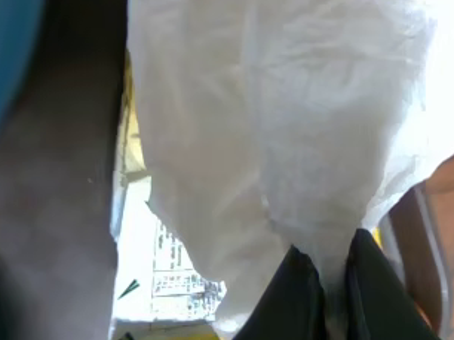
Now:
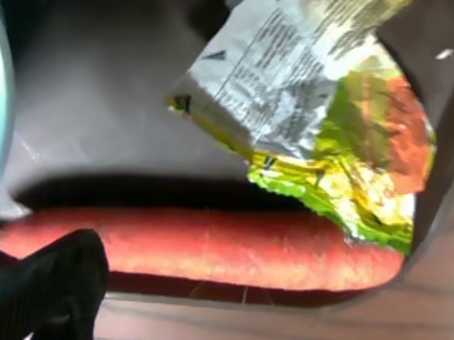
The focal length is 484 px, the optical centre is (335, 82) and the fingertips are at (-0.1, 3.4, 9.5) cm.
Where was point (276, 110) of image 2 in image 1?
[216, 286]
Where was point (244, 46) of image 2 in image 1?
[149, 264]
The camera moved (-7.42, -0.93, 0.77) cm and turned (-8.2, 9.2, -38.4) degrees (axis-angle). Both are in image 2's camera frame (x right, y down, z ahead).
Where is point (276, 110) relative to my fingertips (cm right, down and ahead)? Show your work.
Match in image 1: (216, 286)
Lens distortion: small
With the camera's turn undone = (216, 286) rotated by (8.2, -9.2, 38.4) degrees = (56, 79)
Disparity in x = 56 - 276 = -220 px
Pixels from centre = 56 - 335 = -279 px
Depth = (focal length * move right - pixels from centre * move ahead) / disparity = (484 * (-7.42) - (-279) * 0.77) / (-220) = (-3591.28 - (-214.83)) / (-220) = -3376.45 / (-220) = 15.3 cm
Right of the camera = (x - centre x) * depth / focal length = (276 - 335) * 15.3 / 484 = -1.9 cm
Down from the camera = (y - centre y) * depth / focal length = (110 - 82) * 15.3 / 484 = 0.9 cm
Offset = (right, down, depth) - fingertips = (-1.9, 0.9, 15.3) - (-0.1, 3.4, 9.5) = (-1.8, -2.5, 5.8) cm
Would the fingertips close on that exact spot? no
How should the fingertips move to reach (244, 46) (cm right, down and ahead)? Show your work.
Match in image 1: (149, 264)
Lens distortion: small
With the camera's turn undone = (149, 264) rotated by (8.2, -9.2, 38.4) degrees = (6, 17)
Disparity in x = 6 - 244 = -238 px
Pixels from centre = 6 - 335 = -329 px
Depth = (focal length * move right - pixels from centre * move ahead) / disparity = (484 * (-7.42) - (-329) * 0.77) / (-238) = (-3591.28 - (-253.33)) / (-238) = -3337.95 / (-238) = 14.0 cm
Right of the camera = (x - centre x) * depth / focal length = (244 - 335) * 14.0 / 484 = -2.6 cm
Down from the camera = (y - centre y) * depth / focal length = (46 - 82) * 14.0 / 484 = -1.0 cm
Offset = (right, down, depth) - fingertips = (-2.6, -1.0, 14.0) - (-0.1, 3.4, 9.5) = (-2.5, -4.4, 4.5) cm
Would the fingertips close on that exact spot? no
